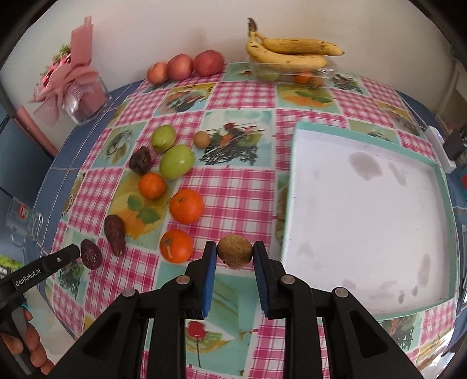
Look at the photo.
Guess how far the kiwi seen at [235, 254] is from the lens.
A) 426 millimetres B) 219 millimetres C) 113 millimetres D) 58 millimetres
C)
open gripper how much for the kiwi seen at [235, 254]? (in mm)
25 millimetres
